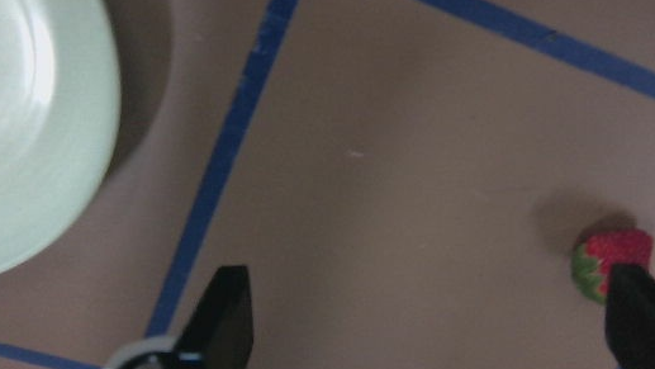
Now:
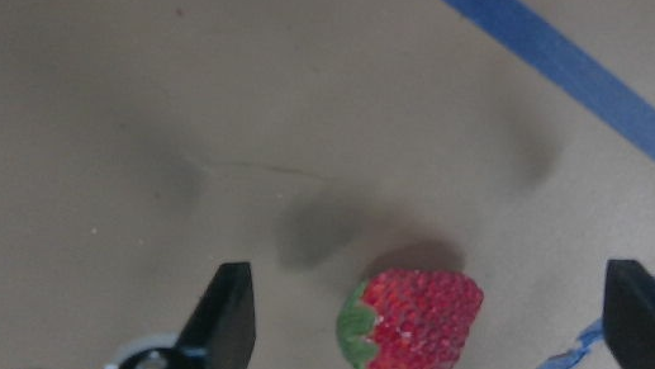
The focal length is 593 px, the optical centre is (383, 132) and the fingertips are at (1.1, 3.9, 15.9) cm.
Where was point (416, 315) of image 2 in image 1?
[621, 255]
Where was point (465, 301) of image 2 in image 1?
[644, 243]
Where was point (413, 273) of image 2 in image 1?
[611, 233]
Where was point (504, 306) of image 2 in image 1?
out of view
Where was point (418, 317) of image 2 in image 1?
[623, 256]
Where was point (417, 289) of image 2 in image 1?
[616, 241]
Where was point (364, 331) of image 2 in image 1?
[593, 269]
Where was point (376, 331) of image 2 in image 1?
[600, 267]
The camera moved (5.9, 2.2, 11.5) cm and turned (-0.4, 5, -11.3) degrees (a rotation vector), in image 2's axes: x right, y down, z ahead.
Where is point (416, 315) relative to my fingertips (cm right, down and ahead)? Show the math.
In image 1: (621, 255)
Lens distortion: small
Without the rotation = (621, 255) rotated by (0.4, -5, 11.3) degrees = (536, 285)
Disparity in x = 536 − 416 = 120 px
Pixels from centre = 536 − 383 = 153 px
Depth = (focal length × move right − pixels from centre × move ahead) / disparity = (593 × 5.9 − 153 × 11.5) / 120 = (3498.7 − 1759.5) / 120 = 1739.2 / 120 = 14.5 cm
Right of the camera = (x − centre x) × depth / focal length = (416 − 383) × 14.5 / 593 = 0.8 cm
Down from the camera = (y − centre y) × depth / focal length = (315 − 132) × 14.5 / 593 = 4.5 cm
Offset = (right, down, depth) − fingertips = (0.8, 4.5, 14.5) − (1.1, 3.9, 15.9) = (-0.3, 0.6, -1.4) cm
Between the fingers? yes
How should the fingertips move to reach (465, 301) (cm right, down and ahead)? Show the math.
In image 1: (644, 243)
Lens distortion: small
Without the rotation = (644, 243) rotated by (0.4, -5, 11.3) degrees = (559, 278)
Disparity in x = 559 − 465 = 94 px
Pixels from centre = 559 − 383 = 176 px
Depth = (focal length × move right − pixels from centre × move ahead) / disparity = (593 × 5.9 − 176 × 11.5) / 94 = (3498.7 − 2024) / 94 = 1474.7 / 94 = 15.7 cm
Right of the camera = (x − centre x) × depth / focal length = (465 − 383) × 15.7 / 593 = 2.2 cm
Down from the camera = (y − centre y) × depth / focal length = (301 − 132) × 15.7 / 593 = 4.5 cm
Offset = (right, down, depth) − fingertips = (2.2, 4.5, 15.7) − (1.1, 3.9, 15.9) = (1.1, 0.6, -0.2) cm
Between the fingers? yes
